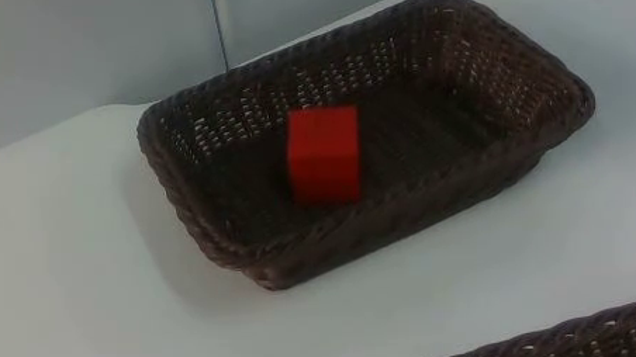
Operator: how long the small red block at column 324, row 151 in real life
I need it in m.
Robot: That's around 0.068 meters.
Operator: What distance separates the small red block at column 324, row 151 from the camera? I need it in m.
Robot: Around 0.597 meters.
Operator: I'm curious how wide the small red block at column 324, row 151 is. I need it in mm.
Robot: Probably around 48 millimeters.
